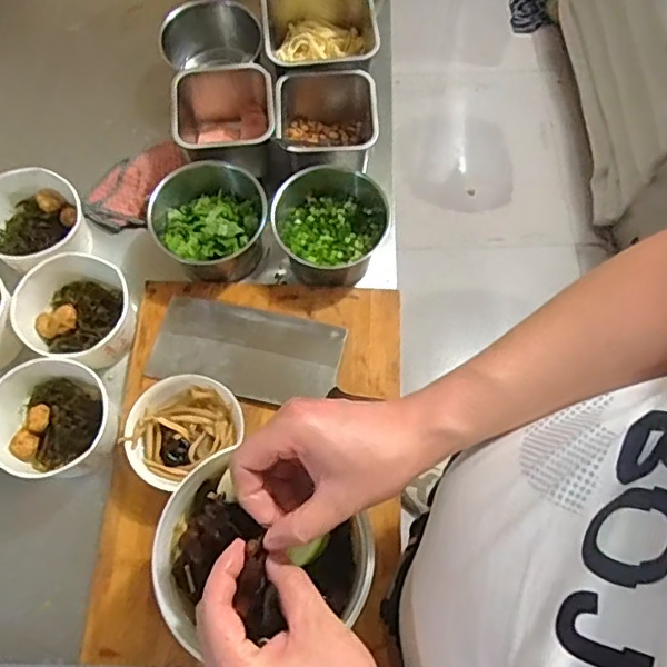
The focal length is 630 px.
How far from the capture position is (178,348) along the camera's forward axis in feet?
2.317

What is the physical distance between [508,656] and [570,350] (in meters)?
0.186

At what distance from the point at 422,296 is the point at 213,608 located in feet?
4.380

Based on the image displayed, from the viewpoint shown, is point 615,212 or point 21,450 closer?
point 21,450

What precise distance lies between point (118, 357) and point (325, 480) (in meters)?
0.393

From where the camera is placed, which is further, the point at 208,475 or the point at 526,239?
the point at 526,239

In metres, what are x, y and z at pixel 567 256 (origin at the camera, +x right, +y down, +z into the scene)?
(0.663, -0.219, 1.758)

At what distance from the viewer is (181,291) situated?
2.407ft

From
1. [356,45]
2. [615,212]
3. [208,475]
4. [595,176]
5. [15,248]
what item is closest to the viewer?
[208,475]

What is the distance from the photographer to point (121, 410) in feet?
2.283

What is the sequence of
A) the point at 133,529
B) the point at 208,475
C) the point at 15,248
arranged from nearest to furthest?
the point at 208,475
the point at 133,529
the point at 15,248

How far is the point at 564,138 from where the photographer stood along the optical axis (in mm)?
1856

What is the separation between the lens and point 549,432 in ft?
1.222

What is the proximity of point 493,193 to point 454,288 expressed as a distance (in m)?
0.362

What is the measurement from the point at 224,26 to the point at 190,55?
0.196ft

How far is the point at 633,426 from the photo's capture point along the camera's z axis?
30.8 cm

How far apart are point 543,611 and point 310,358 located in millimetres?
432

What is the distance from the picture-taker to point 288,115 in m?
0.819

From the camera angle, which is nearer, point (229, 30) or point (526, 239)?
point (229, 30)

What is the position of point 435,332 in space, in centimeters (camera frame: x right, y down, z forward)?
(26.4, -0.2, 161.9)

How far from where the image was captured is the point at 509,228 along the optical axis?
177.5cm

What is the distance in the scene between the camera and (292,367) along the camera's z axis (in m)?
0.686

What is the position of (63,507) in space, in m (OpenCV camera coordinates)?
(-0.295, 0.190, 0.692)
